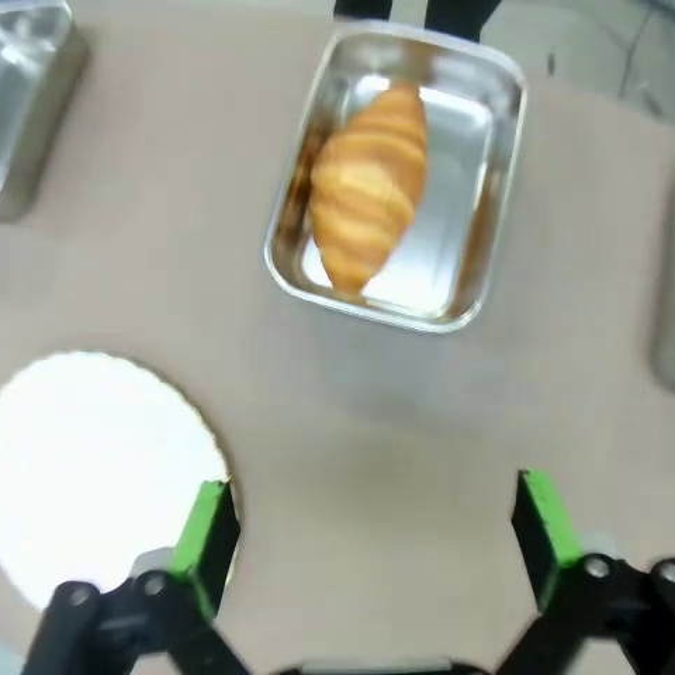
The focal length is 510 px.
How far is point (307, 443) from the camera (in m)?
0.328
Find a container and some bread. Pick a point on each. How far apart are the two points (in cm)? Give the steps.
Container: pixel (429, 288), depth: about 32.7 cm
Bread: pixel (367, 176), depth: about 27.8 cm
Gap across the image: about 7.2 cm
Depth gap = 32.7 - 27.8 = 4.9 cm
Total distance = sqrt(gap across the image^2 + depth gap^2) = sqrt(7.2^2 + 4.9^2) = 8.7 cm
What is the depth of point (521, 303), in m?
0.326
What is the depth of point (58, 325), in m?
0.335
